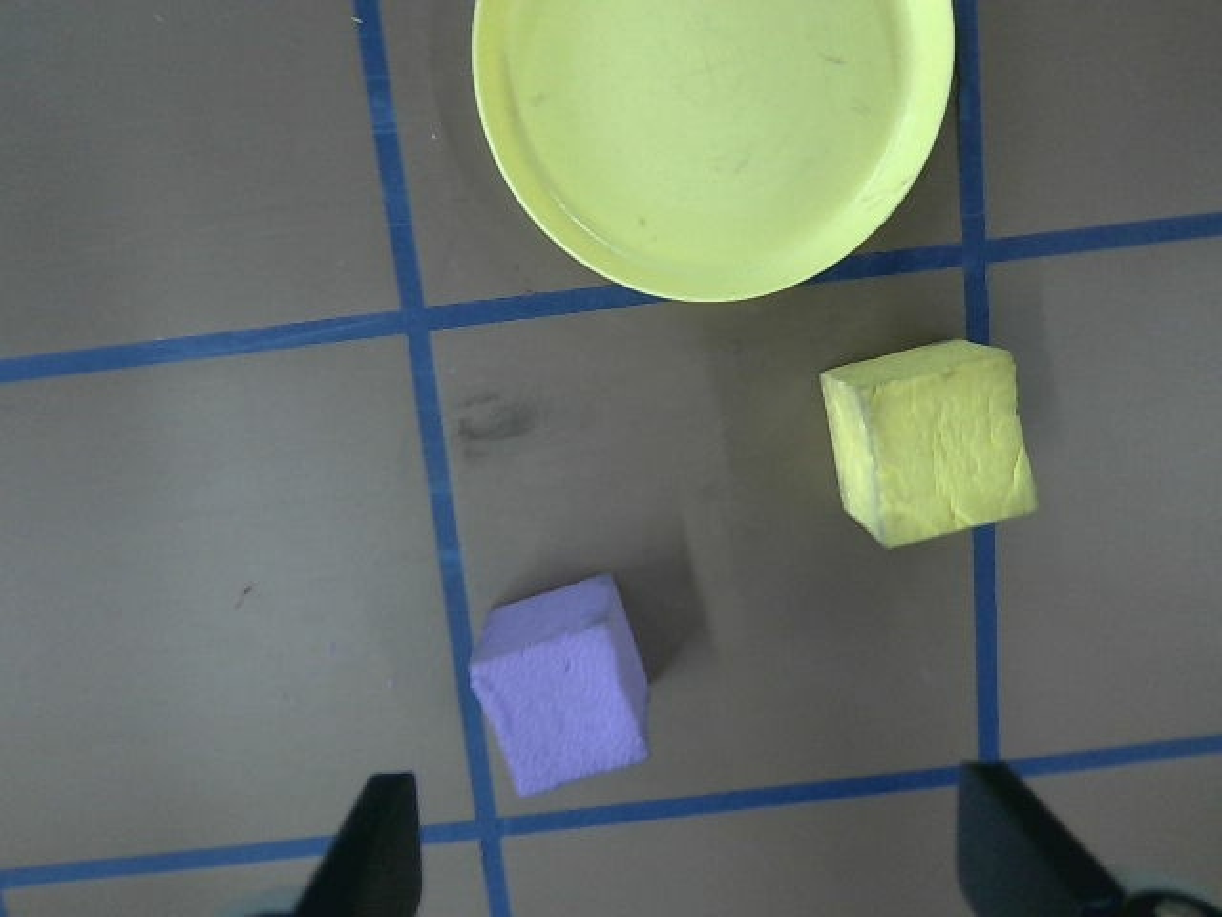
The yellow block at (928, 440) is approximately 8 cm in width.
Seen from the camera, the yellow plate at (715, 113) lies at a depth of 35 cm.
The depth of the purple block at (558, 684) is 34 cm.
